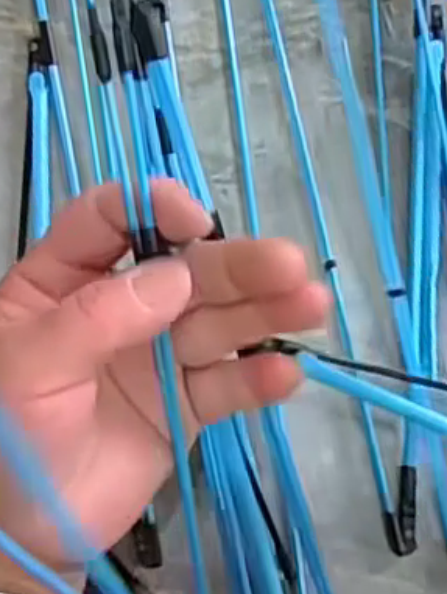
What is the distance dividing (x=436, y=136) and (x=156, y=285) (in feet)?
0.605

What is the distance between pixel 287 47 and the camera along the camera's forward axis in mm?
393

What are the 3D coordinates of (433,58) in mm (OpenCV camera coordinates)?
(87, -99, 381)

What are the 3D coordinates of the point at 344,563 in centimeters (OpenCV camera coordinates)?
(4.8, 10.7, 36.7)

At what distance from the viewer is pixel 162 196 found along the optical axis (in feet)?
0.828

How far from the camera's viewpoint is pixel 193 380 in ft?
0.915

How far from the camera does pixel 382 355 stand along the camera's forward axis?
0.375 meters

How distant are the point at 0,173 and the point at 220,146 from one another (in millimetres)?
94

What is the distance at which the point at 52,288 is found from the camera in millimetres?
263

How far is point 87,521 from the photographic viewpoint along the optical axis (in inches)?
10.34

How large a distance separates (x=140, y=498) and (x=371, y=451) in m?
0.126

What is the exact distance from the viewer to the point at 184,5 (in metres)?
0.397

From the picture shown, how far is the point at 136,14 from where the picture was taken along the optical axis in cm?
39.3

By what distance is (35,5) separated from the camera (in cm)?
39.2

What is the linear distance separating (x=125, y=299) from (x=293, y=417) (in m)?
0.151

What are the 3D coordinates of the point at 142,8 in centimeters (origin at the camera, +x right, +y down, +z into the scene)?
(-3.5, -12.5, 39.4)
